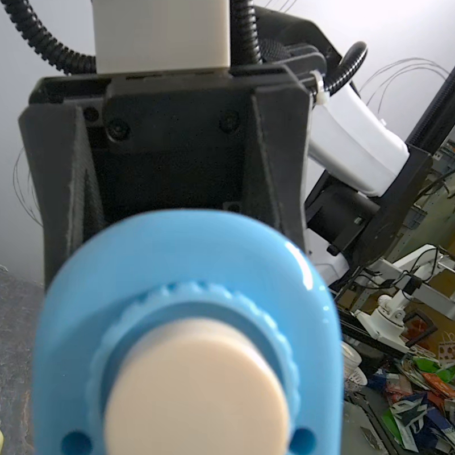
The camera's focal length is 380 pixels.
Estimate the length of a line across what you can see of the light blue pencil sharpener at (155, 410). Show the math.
Physical size ≈ 5.5 cm
Edges: (32, 410), (341, 410)
Apparent size = 341 - 32 = 309 px
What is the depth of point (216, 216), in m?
0.07
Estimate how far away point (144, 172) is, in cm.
15.1
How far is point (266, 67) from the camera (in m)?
0.15
